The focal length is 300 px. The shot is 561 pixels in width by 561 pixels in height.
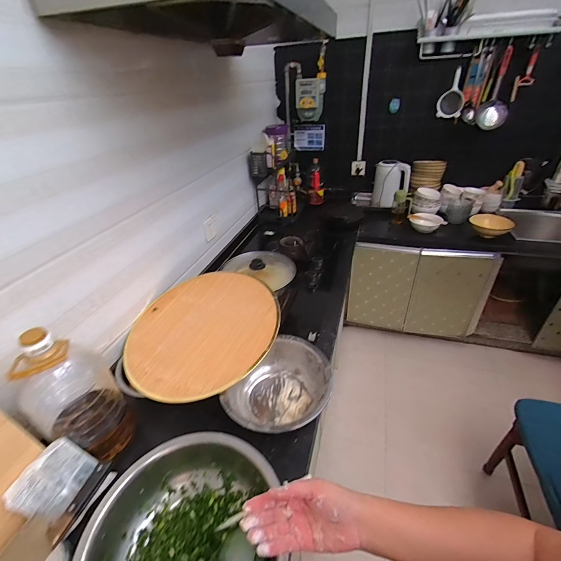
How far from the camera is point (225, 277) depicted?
39.65 inches

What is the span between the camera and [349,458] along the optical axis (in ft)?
4.558

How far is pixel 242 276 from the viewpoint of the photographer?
99.5 centimetres

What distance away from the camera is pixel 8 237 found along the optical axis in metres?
0.587

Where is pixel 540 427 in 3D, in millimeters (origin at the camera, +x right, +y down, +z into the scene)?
(954, 542, 1093)

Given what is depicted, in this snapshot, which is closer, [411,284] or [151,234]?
[151,234]

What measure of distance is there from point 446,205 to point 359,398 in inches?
46.37

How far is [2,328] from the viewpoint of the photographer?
58.1 cm

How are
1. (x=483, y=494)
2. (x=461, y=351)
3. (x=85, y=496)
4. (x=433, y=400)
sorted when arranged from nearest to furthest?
(x=85, y=496), (x=483, y=494), (x=433, y=400), (x=461, y=351)

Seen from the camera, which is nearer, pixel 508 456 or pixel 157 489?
pixel 157 489

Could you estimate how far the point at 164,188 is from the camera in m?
1.002

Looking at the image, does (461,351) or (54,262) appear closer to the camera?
(54,262)

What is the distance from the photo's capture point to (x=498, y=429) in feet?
4.956

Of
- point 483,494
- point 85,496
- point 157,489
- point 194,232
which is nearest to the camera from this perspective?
point 85,496

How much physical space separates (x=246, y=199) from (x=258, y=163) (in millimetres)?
223

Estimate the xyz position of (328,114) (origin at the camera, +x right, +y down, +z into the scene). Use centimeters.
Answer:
(29.8, -102.8, 183.6)

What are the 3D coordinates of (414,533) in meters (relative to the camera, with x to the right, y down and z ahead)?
(0.151, 0.285, 0.335)

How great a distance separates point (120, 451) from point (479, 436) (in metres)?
1.649

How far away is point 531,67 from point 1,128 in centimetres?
197.0

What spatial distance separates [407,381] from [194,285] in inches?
53.16

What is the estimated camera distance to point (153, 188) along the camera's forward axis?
945 millimetres

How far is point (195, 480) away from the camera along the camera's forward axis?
2.124ft

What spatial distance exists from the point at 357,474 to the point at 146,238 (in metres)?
1.339
